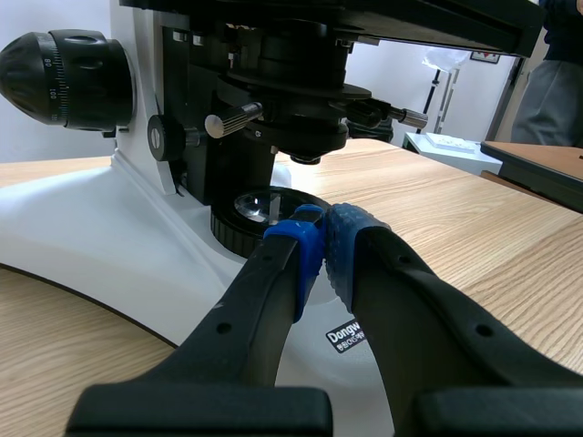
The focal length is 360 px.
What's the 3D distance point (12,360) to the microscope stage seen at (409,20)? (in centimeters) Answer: roughly 22.7 centimeters
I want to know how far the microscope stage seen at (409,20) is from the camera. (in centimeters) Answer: roughly 9.8 centimeters
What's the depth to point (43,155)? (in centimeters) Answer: roughly 114.0 centimeters
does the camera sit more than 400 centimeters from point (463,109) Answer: no
